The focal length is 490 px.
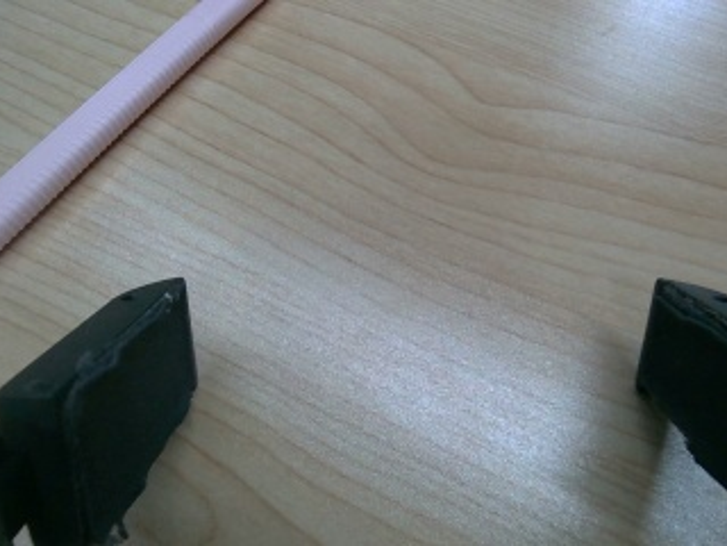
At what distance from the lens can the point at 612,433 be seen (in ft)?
0.31

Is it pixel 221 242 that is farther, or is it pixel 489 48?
pixel 489 48

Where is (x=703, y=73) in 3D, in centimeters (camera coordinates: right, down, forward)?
(9.7, -5.7, 13.8)

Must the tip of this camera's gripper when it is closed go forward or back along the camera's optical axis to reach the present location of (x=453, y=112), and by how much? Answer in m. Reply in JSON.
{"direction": "forward", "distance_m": 0.020}

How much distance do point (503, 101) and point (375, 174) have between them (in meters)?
0.04

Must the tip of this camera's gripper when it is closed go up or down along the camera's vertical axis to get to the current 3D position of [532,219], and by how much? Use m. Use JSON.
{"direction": "up", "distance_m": 0.021}

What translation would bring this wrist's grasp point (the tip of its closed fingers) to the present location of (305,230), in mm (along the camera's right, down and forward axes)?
(-24, -18, 4)

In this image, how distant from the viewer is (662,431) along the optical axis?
95mm

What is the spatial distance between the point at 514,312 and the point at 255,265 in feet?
0.19

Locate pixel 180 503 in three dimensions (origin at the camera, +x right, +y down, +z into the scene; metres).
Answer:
(-0.034, 0.042, 0.090)

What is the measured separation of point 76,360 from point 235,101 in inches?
3.72

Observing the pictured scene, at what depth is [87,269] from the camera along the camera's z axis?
0.11m

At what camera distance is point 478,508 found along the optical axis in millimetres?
89

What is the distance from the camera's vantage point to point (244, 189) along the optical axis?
0.12 m

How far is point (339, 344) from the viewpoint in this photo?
10.3 cm

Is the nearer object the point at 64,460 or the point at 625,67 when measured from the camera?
the point at 64,460

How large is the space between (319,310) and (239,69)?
0.08m

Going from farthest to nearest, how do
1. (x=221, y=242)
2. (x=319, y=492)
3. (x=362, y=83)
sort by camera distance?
(x=362, y=83) → (x=221, y=242) → (x=319, y=492)

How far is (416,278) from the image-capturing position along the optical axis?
110 mm

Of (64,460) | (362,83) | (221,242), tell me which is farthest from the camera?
(362,83)

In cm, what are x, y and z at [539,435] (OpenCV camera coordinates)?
(3.4, 3.1, 9.5)

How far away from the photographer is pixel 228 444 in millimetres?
95

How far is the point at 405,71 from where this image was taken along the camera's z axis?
0.14 meters

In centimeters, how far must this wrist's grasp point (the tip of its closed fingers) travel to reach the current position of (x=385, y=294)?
0.8

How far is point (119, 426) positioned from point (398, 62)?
0.12 m

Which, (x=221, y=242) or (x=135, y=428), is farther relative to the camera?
(x=221, y=242)

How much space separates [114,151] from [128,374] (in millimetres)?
83
